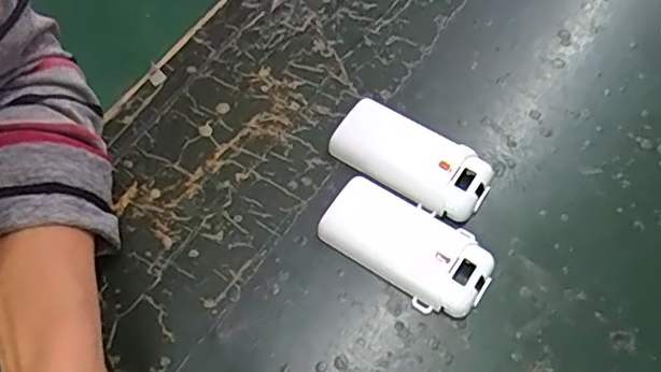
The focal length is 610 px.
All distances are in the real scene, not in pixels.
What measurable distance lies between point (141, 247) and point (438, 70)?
8.51 inches

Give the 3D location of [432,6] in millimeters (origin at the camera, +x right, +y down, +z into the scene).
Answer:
(71, -125, 428)

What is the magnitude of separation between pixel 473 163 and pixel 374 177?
0.058 metres

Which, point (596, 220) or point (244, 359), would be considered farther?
point (596, 220)

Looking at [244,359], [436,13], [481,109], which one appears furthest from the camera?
[436,13]

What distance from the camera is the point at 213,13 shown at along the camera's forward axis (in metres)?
0.433

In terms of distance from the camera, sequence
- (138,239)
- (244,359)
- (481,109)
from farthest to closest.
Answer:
(481,109)
(138,239)
(244,359)

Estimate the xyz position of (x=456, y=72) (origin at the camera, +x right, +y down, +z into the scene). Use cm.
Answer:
(8.3, -7.4, 40.0)

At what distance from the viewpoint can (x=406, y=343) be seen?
31.6 centimetres

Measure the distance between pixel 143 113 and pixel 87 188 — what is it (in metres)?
0.087

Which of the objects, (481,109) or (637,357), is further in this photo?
(481,109)

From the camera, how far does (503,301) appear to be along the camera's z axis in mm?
327

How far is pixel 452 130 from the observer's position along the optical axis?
1.217 feet

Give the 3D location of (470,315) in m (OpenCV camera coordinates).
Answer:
(0.074, 0.068, 0.322)

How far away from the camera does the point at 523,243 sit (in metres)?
0.343

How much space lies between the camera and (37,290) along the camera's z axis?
27.3 centimetres

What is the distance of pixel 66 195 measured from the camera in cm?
29.9

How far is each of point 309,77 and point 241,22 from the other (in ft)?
0.227

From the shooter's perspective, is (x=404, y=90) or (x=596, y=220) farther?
(x=404, y=90)

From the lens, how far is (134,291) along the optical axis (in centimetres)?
33.1

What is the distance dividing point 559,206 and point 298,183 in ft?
0.499

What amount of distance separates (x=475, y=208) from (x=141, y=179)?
0.196 metres

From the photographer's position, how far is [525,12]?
0.430m
